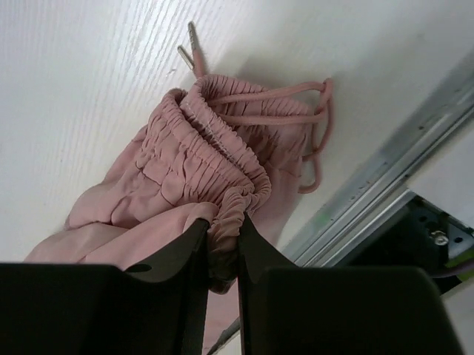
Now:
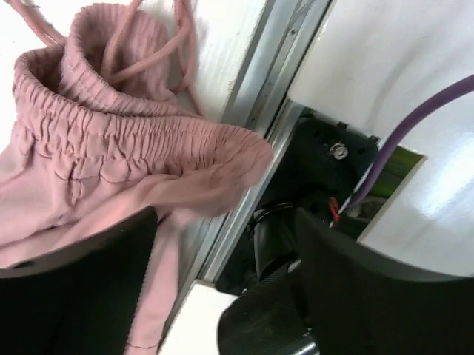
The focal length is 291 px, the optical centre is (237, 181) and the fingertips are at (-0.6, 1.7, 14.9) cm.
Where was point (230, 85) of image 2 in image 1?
[359, 165]
